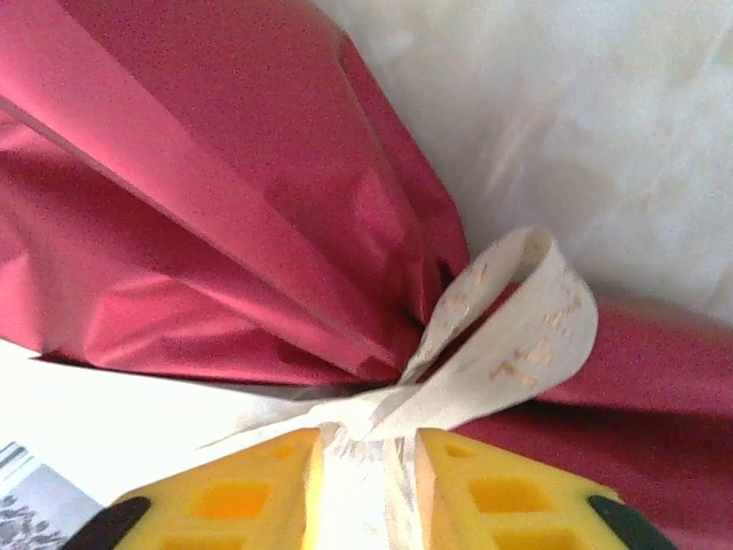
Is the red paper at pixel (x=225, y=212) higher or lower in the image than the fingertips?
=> Higher
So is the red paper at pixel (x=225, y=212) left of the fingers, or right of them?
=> Left
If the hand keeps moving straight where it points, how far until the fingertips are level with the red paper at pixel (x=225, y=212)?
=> 16 mm
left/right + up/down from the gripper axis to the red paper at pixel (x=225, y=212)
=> Left 28 mm, up 46 mm
